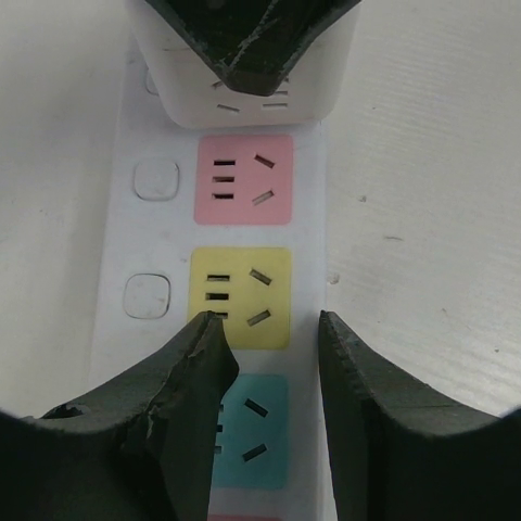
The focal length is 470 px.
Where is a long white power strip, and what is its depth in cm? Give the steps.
Position in the image: (216, 225)
Edge pixels: (100, 284), (324, 282)
Size in pixels = √((324 − 100)² + (284 − 282)²) = 224 px
Real size ≈ 7.5 cm
Distance = focal length × real size ÷ size in pixels = 470 × 7.5 ÷ 224 = 15.7 cm
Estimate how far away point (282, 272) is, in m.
0.155
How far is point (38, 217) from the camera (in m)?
0.171
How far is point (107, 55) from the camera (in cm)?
18.4
